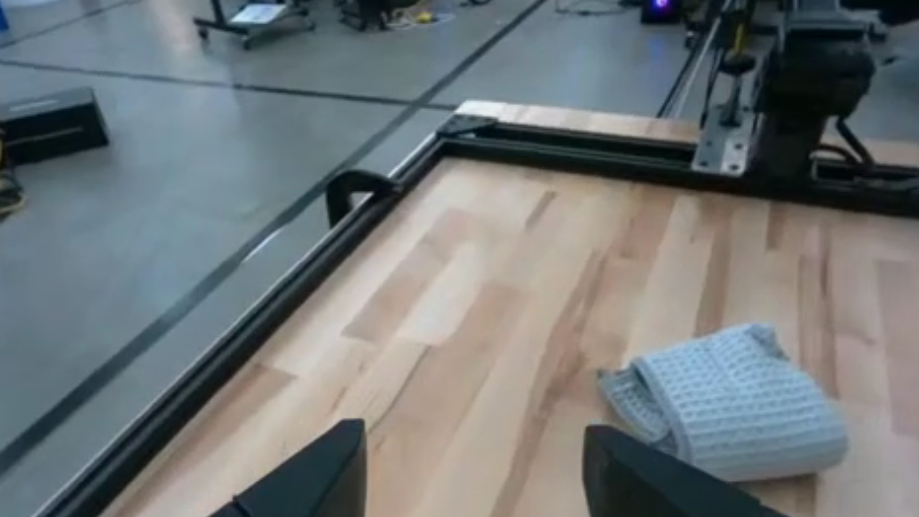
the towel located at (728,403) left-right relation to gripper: Right
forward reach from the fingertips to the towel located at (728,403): 9.4 in
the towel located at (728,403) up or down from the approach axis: Down
